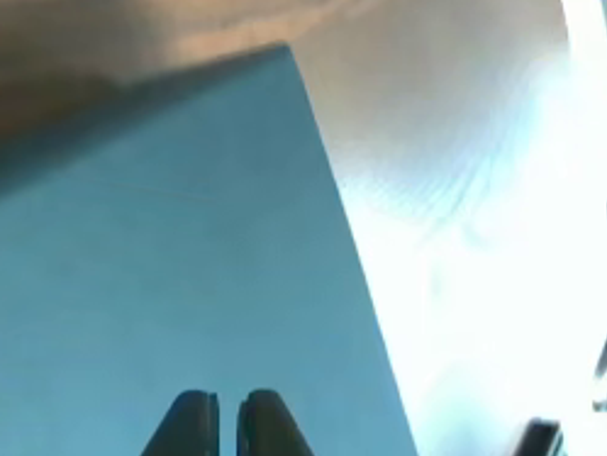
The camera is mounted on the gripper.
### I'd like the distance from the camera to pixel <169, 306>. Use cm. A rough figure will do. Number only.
22

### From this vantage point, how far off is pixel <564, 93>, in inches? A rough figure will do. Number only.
34

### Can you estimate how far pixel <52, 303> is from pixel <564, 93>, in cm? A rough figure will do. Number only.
78

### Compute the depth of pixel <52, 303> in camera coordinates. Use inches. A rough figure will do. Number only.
8

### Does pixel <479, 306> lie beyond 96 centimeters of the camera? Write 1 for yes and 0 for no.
0

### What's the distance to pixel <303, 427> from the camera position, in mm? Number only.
274

